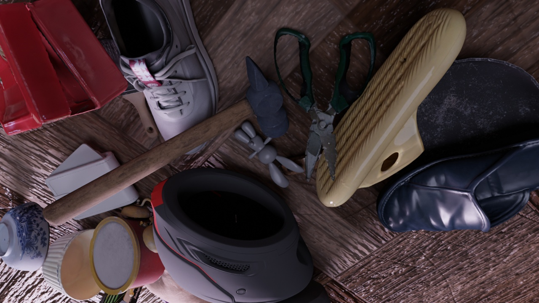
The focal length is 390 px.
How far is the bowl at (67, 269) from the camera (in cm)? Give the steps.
Edges: (79, 231), (79, 300)
Physical span across the view ≈ 11.7 cm
Span in the image = 300 − 231 = 69 px
Depth = focal length × physical span ÷ span in the image = 390 × 11.7 ÷ 69 = 66.1 cm
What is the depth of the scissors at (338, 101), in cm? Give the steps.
Edges: (307, 38), (307, 180)
Physical span across the view ≈ 17.2 cm
Span in the image = 180 − 38 = 142 px
Depth = focal length × physical span ÷ span in the image = 390 × 17.2 ÷ 142 = 47.2 cm
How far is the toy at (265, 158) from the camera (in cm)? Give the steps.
Edges: (234, 133), (288, 183)
Physical span across the view ≈ 10.7 cm
Span in the image = √((288 − 234)² + (183 − 133)²) = 74 px
Depth = focal length × physical span ÷ span in the image = 390 × 10.7 ÷ 74 = 56.4 cm
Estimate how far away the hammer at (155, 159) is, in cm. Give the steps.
Edges: (51, 224), (260, 69)
Physical span across the view ≈ 32.0 cm
Span in the image = √((260 − 51)² + (224 − 69)²) = 260 px
Depth = focal length × physical span ÷ span in the image = 390 × 32.0 ÷ 260 = 48.0 cm
